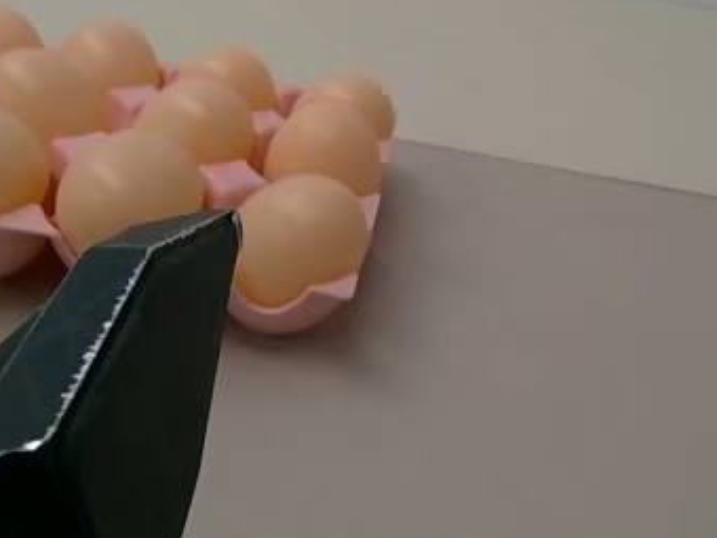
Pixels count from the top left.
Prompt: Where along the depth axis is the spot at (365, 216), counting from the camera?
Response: 0.275m

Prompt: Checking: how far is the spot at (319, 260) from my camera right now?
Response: 0.236m

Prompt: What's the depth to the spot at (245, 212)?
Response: 0.247m

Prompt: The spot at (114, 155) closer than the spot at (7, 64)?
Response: yep

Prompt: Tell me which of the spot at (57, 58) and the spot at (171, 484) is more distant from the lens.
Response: the spot at (57, 58)

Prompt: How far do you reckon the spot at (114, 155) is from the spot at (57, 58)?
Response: 0.091m

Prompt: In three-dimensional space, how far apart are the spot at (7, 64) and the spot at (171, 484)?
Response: 0.257m

